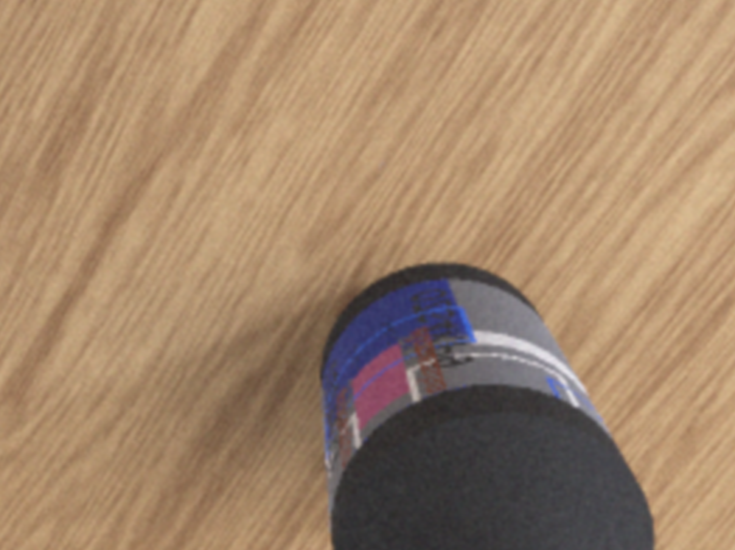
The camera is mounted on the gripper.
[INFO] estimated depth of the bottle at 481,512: 21 cm
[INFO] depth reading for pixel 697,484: 34 cm
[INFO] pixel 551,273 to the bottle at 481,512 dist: 12 cm
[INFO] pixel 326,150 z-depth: 30 cm
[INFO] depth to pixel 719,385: 33 cm
